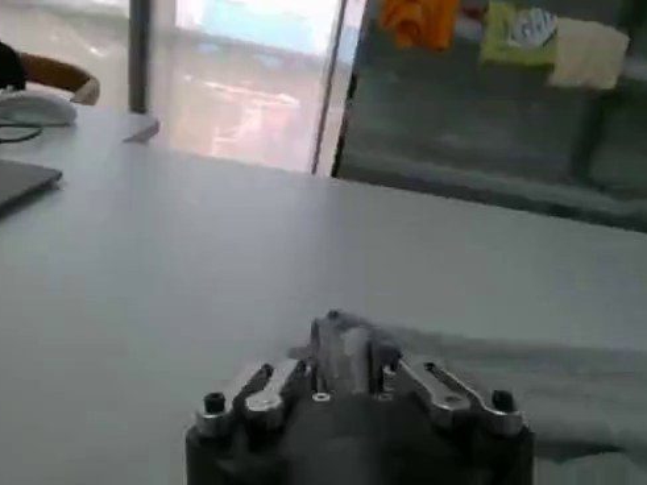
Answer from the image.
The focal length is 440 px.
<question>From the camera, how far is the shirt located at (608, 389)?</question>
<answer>It's roughly 10.9 inches from the lens.</answer>
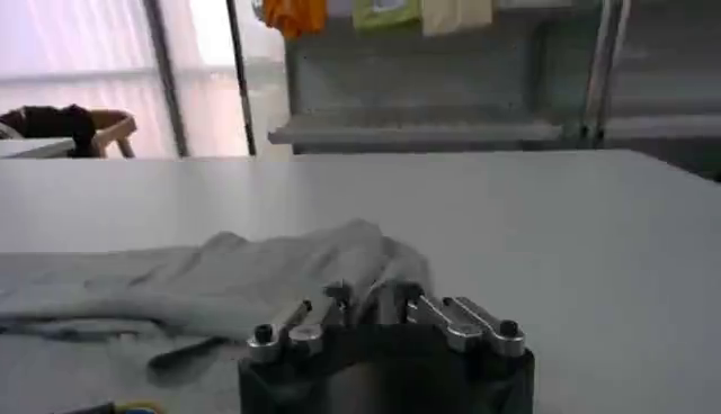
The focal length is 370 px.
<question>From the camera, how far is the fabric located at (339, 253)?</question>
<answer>It's roughly 11.8 inches from the lens.</answer>
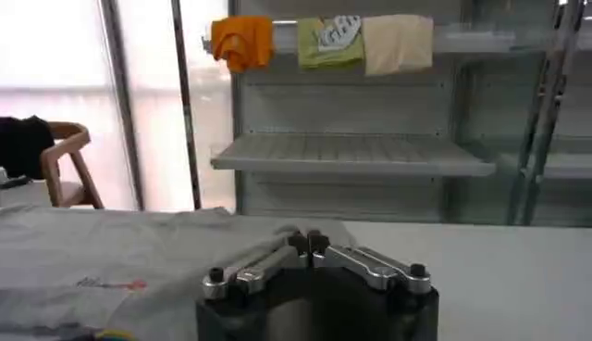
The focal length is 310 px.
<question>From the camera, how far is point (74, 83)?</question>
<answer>It's roughly 65.7 inches from the lens.</answer>
